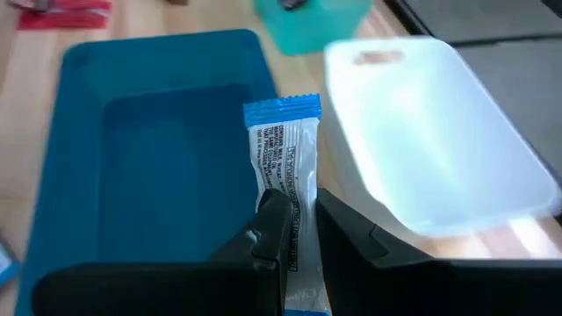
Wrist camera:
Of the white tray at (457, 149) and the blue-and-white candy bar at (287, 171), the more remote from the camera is the white tray.
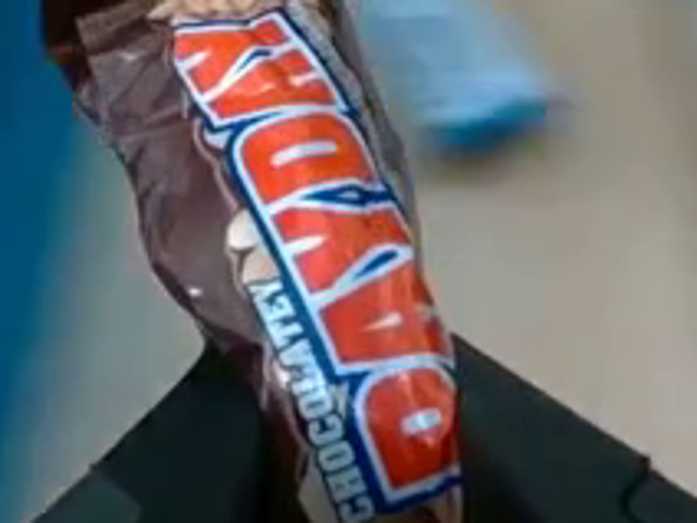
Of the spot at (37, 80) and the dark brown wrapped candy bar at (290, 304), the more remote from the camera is the spot at (37, 80).
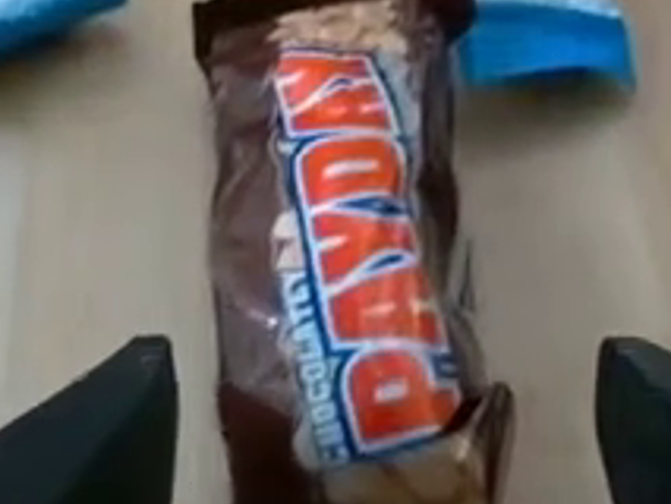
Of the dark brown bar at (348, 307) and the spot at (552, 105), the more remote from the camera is the spot at (552, 105).
